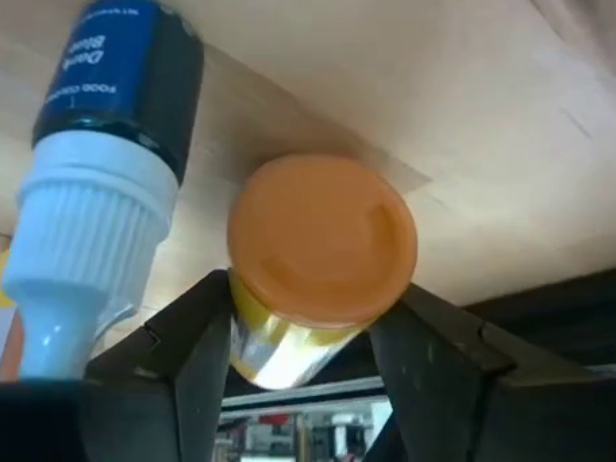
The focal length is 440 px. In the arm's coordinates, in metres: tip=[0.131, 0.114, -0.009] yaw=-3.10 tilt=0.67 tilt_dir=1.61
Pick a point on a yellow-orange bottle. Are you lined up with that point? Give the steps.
Yellow-orange bottle: at (324, 239)
Going straight down, the gripper lands at: (310, 293)
Offset right in the image ≈ -0.001 m
Offset up in the image ≈ 0.035 m
Image right, in the arm's axes = (cos(yaw), sin(yaw)) = (cos(-3.10), sin(-3.10)) = (-0.999, -0.042)
Image up, in the arm's axes = (-sin(yaw), cos(yaw)) = (0.042, -0.999)
Move = offset right × image right + offset up × image up = -0.001 × (-0.999, -0.042) + 0.035 × (0.042, -0.999) = (0.002, -0.035) m
New position = tip + move = (0.131, 0.114) + (0.002, -0.035) = (0.133, 0.079) m
Length of the move = √(0.002² + (-0.035)²) = 0.035 m
Lined up (within 0.02 m)? 0.035 ≥ 0.02, so no
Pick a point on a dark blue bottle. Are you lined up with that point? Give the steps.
Dark blue bottle: at (114, 124)
Going straight down, the gripper lands at: (310, 293)
Offset right in the image ≈ -0.027 m
Offset up in the image ≈ 0.065 m
Image right, in the arm's axes = (cos(yaw), sin(yaw)) = (cos(-3.10), sin(-3.10)) = (-0.999, -0.042)
Image up, in the arm's axes = (-sin(yaw), cos(yaw)) = (0.042, -0.999)
Move = offset right × image right + offset up × image up = -0.027 × (-0.999, -0.042) + 0.065 × (0.042, -0.999) = (0.030, -0.064) m
New position = tip + move = (0.131, 0.114) + (0.030, -0.064) = (0.161, 0.050) m
Length of the move = √(0.030² + (-0.064)²) = 0.071 m
Lined up (within 0.02 m)? 0.071 ≥ 0.02, so no
